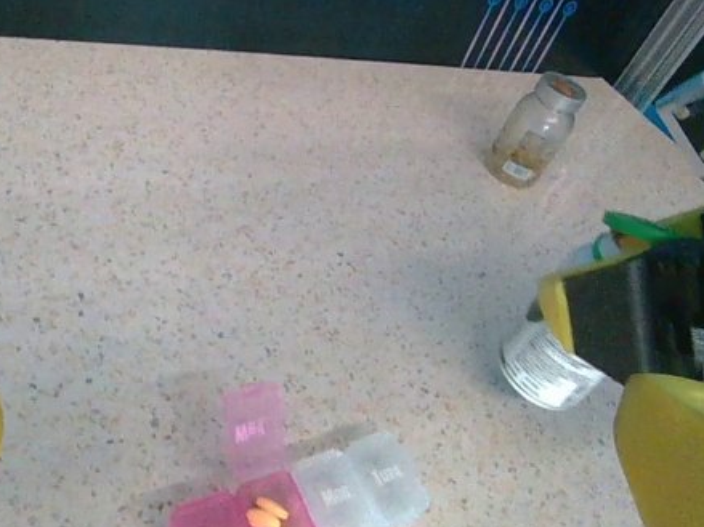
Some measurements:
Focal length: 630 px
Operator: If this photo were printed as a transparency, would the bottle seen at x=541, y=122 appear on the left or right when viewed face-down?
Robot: left
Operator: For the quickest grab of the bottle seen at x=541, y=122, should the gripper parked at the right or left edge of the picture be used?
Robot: right
